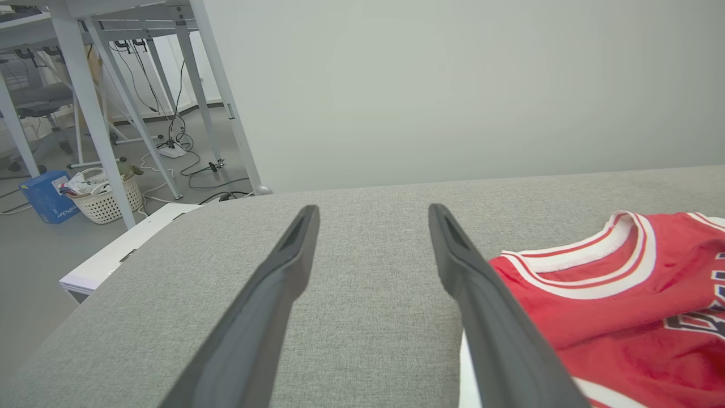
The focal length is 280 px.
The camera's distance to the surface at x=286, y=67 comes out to 551 millimeters.
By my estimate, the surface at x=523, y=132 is 568 millimeters from the camera.
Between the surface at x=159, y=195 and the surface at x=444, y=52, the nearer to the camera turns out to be the surface at x=444, y=52.
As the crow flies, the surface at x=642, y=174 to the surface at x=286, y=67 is 623 millimeters.
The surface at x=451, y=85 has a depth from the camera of 536 millimeters.
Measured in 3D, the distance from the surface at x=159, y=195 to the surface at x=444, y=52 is 1354 millimeters.
